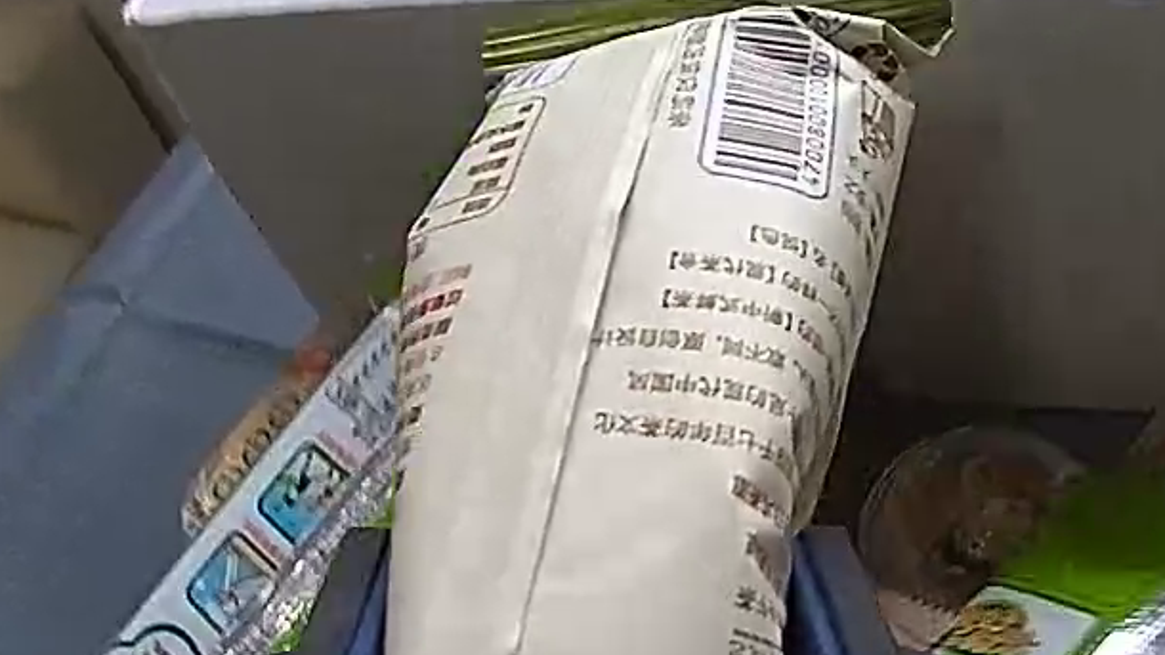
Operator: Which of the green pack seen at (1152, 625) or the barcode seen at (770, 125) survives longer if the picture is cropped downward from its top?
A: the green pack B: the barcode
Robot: A
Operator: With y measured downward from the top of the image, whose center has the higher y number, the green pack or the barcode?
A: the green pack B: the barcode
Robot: A
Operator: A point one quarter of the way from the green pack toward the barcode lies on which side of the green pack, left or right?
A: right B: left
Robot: B
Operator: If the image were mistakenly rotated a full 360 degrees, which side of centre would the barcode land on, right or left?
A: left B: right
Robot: B
